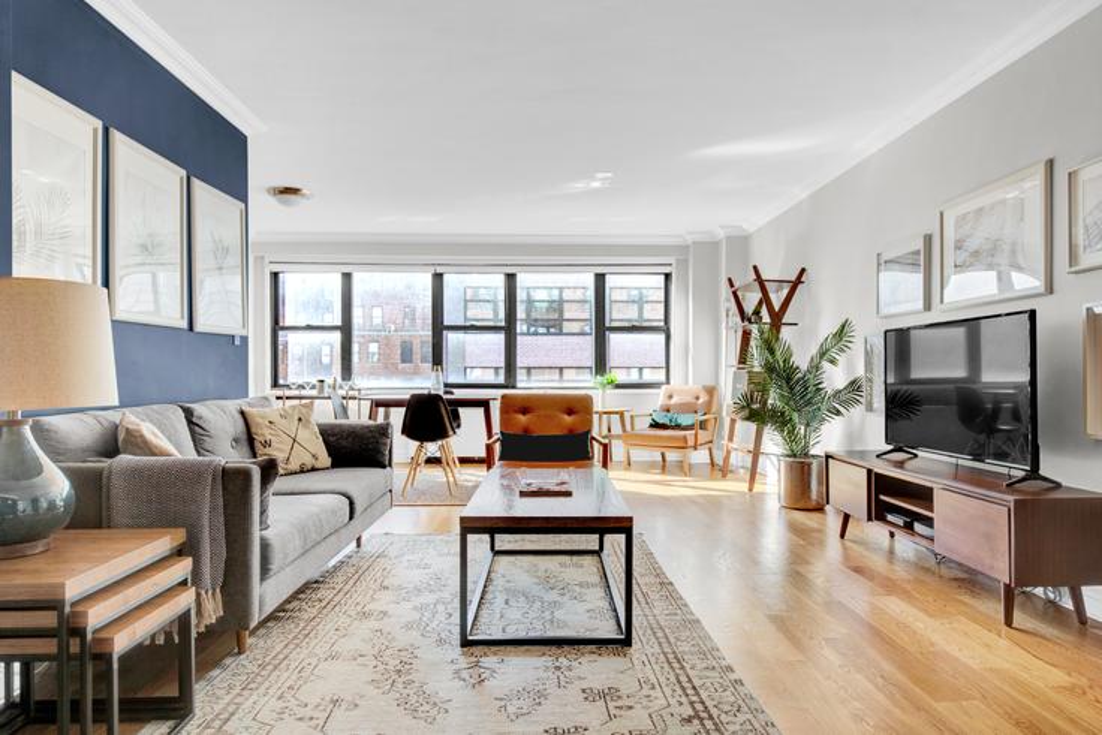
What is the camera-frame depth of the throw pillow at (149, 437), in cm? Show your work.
Opposite edges: (119, 450), (178, 450)
True size across the line of sight ≈ 20.3 cm
Size in the image = 178 − 119 = 59 px
Focal length ≈ 720 px
Distance = focal length × true size ÷ size in the image = 720 × 20.3 ÷ 59 = 247.7 cm
